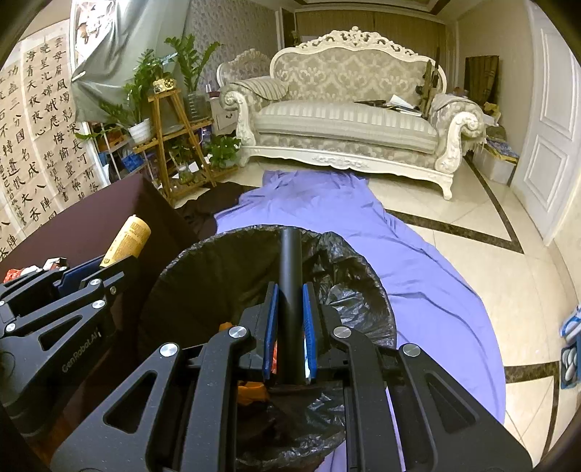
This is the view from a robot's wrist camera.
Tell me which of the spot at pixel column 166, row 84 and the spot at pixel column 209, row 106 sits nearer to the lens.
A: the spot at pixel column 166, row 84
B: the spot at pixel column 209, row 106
A
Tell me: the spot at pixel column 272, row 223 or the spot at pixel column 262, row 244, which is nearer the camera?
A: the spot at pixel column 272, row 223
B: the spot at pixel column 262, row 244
B
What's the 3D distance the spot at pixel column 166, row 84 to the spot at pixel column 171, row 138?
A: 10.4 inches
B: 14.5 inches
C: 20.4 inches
B
